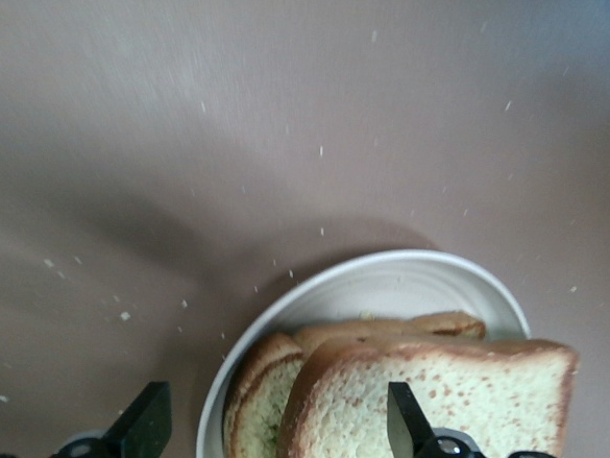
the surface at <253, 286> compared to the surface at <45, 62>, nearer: the surface at <45, 62>
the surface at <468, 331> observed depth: 9.1 inches
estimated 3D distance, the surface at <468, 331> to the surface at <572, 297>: 4.0 inches
